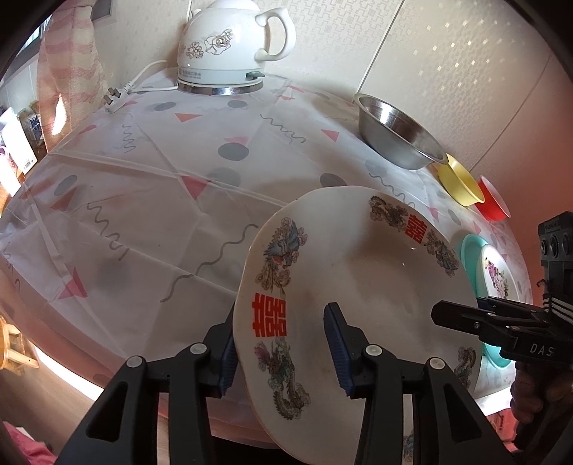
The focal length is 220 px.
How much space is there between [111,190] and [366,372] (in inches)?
8.35

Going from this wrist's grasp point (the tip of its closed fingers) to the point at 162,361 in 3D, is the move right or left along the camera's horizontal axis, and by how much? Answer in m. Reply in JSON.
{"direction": "left", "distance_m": 0.047}

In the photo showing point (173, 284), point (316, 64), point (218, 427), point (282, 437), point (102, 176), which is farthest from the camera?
point (316, 64)

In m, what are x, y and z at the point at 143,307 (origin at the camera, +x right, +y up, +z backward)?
(-0.084, -0.034, -0.108)

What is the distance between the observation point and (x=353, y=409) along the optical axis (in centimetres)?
9.8

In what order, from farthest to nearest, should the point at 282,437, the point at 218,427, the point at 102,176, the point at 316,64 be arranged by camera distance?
1. the point at 316,64
2. the point at 102,176
3. the point at 218,427
4. the point at 282,437

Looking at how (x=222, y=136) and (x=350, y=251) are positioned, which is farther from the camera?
(x=222, y=136)

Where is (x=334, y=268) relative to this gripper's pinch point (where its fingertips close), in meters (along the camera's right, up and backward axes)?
(0.035, 0.022, -0.021)

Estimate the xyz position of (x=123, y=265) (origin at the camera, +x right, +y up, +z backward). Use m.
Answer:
(-0.105, -0.010, -0.115)

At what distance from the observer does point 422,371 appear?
0.064 m

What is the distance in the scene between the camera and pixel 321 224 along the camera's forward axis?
142 millimetres

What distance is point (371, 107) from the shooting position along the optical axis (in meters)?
0.292

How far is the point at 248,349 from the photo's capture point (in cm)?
8.5

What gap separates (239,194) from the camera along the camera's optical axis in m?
0.169

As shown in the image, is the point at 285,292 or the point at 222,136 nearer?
the point at 285,292

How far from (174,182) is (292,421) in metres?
0.180

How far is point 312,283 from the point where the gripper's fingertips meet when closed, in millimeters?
23

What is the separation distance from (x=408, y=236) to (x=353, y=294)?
73 mm

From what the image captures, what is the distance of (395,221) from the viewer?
6.49 inches

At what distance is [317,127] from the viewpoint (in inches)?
10.35

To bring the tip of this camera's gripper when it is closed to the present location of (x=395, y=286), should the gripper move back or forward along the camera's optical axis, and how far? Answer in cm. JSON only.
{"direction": "forward", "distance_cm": 2.9}

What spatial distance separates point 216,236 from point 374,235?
119 mm

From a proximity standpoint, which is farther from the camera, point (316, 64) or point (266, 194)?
point (316, 64)

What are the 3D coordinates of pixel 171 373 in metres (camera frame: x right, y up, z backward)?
(-0.039, -0.042, -0.059)

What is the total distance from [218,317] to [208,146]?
16.2cm

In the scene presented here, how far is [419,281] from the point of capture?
162 mm

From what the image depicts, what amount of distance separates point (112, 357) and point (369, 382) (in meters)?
0.131
